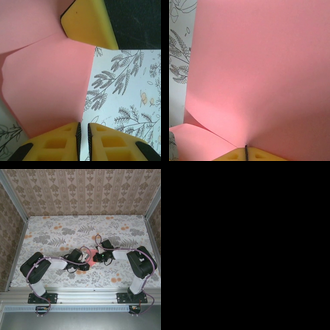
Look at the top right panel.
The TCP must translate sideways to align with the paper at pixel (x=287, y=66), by 1.7 cm right.
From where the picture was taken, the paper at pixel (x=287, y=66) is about 7.3 cm away.
